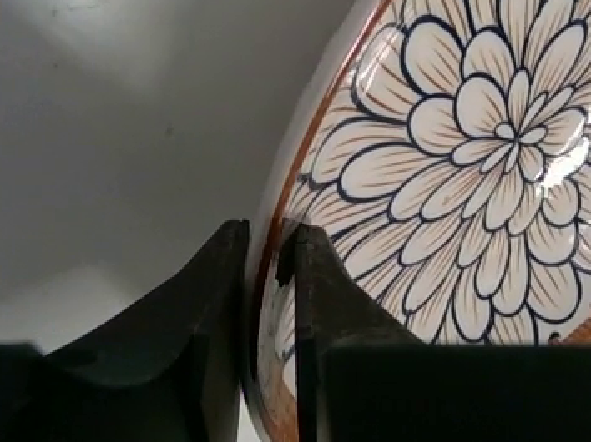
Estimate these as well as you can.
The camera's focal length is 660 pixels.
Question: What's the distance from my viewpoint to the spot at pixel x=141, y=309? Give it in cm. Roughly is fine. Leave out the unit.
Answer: 9

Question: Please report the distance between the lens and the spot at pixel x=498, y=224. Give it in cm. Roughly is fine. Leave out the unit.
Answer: 21

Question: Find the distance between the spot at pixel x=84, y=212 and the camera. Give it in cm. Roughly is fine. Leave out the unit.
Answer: 14

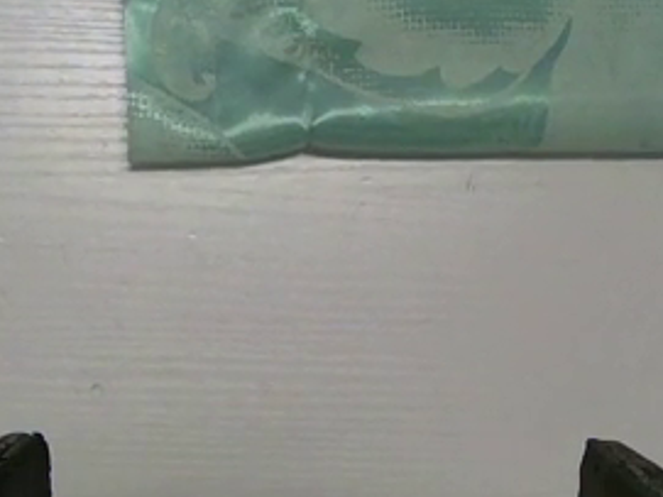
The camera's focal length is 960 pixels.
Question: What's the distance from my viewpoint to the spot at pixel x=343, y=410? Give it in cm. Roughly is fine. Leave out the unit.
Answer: 32

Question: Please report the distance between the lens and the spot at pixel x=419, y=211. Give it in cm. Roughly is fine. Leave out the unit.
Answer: 33

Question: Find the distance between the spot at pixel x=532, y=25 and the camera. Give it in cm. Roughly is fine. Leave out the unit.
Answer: 33

